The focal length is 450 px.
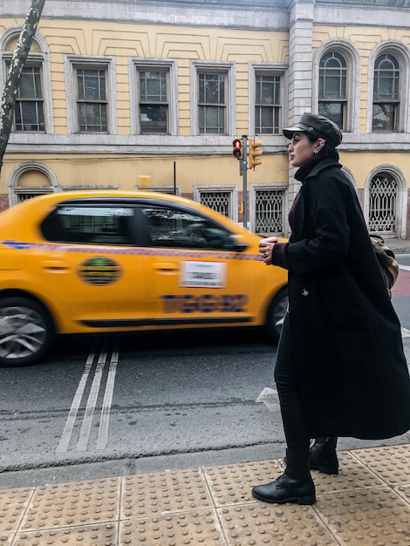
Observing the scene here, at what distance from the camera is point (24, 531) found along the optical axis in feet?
7.12

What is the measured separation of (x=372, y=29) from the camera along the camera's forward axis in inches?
671

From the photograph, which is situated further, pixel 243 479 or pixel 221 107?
pixel 221 107

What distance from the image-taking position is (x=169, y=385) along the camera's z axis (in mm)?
4258

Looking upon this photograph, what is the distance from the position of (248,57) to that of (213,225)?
1386cm

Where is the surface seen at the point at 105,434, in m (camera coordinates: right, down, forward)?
(-0.73, 1.18, 3.33)

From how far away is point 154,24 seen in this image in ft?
51.9

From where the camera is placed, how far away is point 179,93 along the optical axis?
644 inches

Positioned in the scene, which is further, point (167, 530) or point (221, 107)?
point (221, 107)

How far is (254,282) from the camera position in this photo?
4.95m

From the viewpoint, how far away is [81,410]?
12.3ft

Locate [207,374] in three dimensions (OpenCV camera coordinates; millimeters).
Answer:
(22, 1008, 4512)

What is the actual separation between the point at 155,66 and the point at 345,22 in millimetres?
7253

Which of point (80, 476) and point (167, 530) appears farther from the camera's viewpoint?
point (80, 476)

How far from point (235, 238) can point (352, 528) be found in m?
3.22

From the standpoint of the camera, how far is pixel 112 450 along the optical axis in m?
3.10

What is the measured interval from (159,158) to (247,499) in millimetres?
15156

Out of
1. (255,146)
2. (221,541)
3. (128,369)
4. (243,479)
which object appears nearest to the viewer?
(221,541)

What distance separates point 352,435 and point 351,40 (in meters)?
18.1

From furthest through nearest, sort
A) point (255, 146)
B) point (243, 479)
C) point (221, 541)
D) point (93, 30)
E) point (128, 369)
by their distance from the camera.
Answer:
1. point (93, 30)
2. point (255, 146)
3. point (128, 369)
4. point (243, 479)
5. point (221, 541)

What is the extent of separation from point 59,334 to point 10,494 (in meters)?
2.38

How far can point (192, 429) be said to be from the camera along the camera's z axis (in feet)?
11.2

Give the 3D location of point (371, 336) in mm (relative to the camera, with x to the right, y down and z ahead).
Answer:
(778, 296, 2129)
